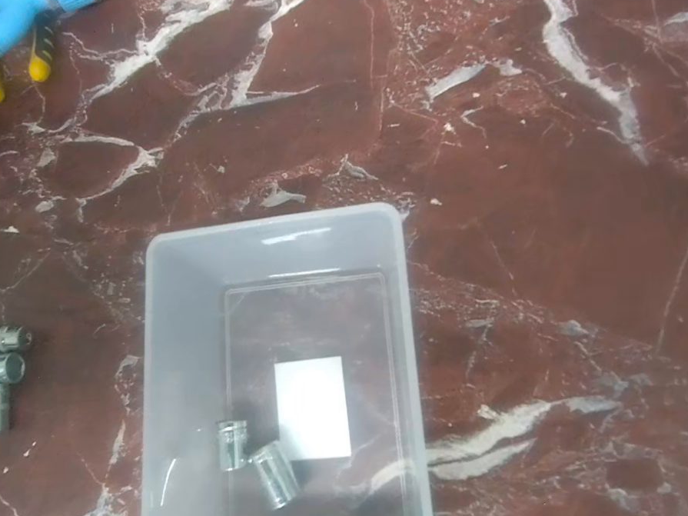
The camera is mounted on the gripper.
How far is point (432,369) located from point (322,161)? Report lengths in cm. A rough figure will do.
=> That's roughly 12 cm.
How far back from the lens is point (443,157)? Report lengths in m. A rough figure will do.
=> Its depth is about 0.29 m.
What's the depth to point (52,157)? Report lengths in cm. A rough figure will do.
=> 32 cm or so.
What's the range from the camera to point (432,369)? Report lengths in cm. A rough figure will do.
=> Point (432,369) sits about 26 cm away.
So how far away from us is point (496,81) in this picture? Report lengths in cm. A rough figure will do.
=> Estimated at 29 cm.
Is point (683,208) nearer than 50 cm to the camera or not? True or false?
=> True.
